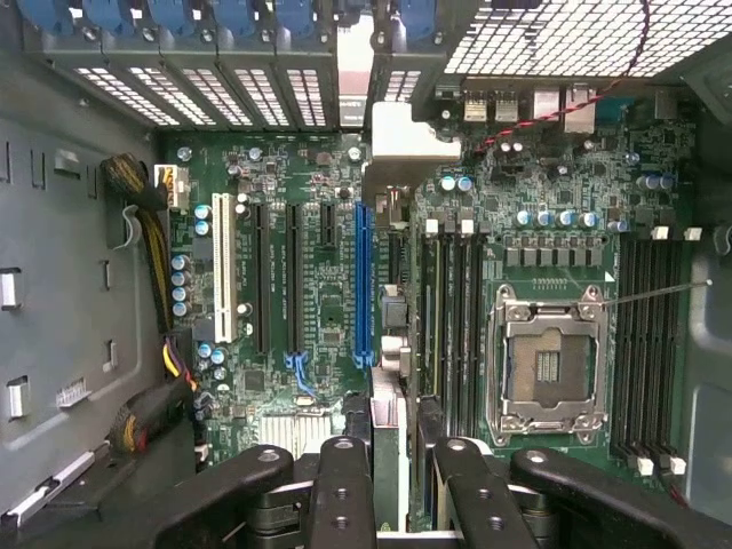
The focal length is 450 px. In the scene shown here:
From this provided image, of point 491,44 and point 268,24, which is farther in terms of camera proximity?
point 491,44

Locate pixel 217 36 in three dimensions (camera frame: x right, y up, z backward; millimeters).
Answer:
(-51, 85, -155)

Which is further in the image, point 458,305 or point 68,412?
point 458,305

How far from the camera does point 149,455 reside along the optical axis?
0.665 ft

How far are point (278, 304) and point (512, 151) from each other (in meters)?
0.164

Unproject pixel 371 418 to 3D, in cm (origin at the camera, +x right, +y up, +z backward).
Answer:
(0.2, -4.1, -13.3)

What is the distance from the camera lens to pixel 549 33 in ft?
0.601

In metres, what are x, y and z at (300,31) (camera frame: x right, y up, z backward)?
(-0.022, 0.084, -0.151)

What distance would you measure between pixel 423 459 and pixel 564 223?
0.645 feet

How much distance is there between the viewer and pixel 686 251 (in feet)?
0.907

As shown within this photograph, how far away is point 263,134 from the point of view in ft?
0.864

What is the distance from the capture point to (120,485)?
17.7 cm

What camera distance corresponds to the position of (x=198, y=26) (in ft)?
0.504

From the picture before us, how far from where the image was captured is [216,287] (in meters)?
0.256

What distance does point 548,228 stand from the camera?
272 millimetres

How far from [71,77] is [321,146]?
0.128 meters

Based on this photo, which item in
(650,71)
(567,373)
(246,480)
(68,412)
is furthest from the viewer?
(567,373)

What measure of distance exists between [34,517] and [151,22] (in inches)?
6.89

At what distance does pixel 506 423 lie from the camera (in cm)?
27.8

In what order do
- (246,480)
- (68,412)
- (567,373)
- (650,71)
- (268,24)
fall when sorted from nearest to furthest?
(246,480), (268,24), (68,412), (650,71), (567,373)

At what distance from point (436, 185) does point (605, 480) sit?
0.203 metres

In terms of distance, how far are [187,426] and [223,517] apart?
18.0 cm

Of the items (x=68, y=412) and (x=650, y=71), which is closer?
(x=68, y=412)
